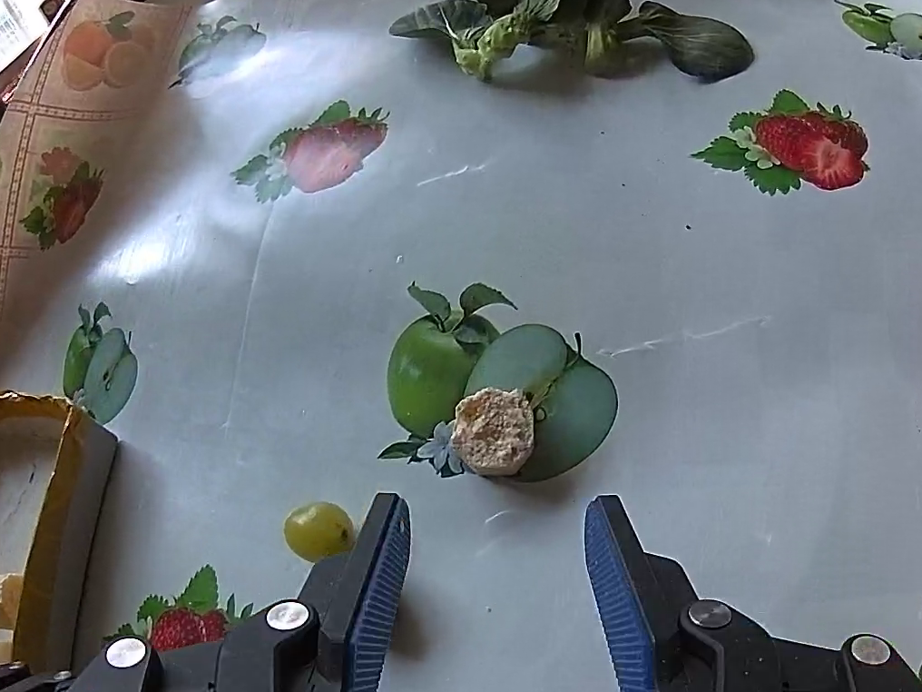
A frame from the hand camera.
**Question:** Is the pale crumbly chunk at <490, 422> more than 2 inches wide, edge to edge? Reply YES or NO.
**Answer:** NO.

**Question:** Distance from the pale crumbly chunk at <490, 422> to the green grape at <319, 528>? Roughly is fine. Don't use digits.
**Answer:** Three inches.

